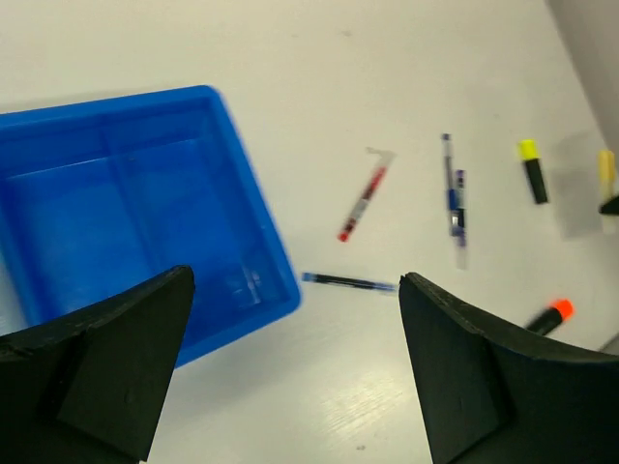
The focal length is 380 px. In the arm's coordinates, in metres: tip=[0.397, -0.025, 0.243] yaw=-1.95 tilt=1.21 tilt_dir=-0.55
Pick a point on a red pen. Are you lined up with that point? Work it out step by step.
Red pen: pixel (355, 215)
Where the gripper would land if lowered vertically: (200, 316)
Error right in the image ≈ 0.165 m
Error up in the image ≈ 0.124 m
Image right, in the arm's axes = (cos(yaw), sin(yaw)) = (cos(-1.95), sin(-1.95)) = (-0.370, -0.929)
Image up, in the arm's axes = (-sin(yaw), cos(yaw)) = (0.929, -0.370)
Move = error right × image right + error up × image up = 0.165 × (-0.370, -0.929) + 0.124 × (0.929, -0.370) = (0.054, -0.199) m
Target = tip + move = (0.397, -0.025) + (0.054, -0.199) = (0.451, -0.224) m
Length of the move = √(0.054² + (-0.199)²) = 0.206 m
Lined up (within 0.02 m)? 0.206 ≥ 0.02, so no
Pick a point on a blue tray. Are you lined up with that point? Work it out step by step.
Blue tray: pixel (123, 188)
Where the gripper would land if lowered vertically: (200, 316)
Error right in the image ≈ -0.079 m
Error up in the image ≈ 0.109 m
Image right, in the arm's axes = (cos(yaw), sin(yaw)) = (cos(-1.95), sin(-1.95)) = (-0.370, -0.929)
Image up, in the arm's axes = (-sin(yaw), cos(yaw)) = (0.929, -0.370)
Move = error right × image right + error up × image up = -0.079 × (-0.370, -0.929) + 0.109 × (0.929, -0.370) = (0.130, 0.033) m
Target = tip + move = (0.397, -0.025) + (0.130, 0.033) = (0.527, 0.008) m
Length of the move = √(0.130² + 0.033²) = 0.134 m
Lined up (within 0.02 m)? 0.134 ≥ 0.02, so no
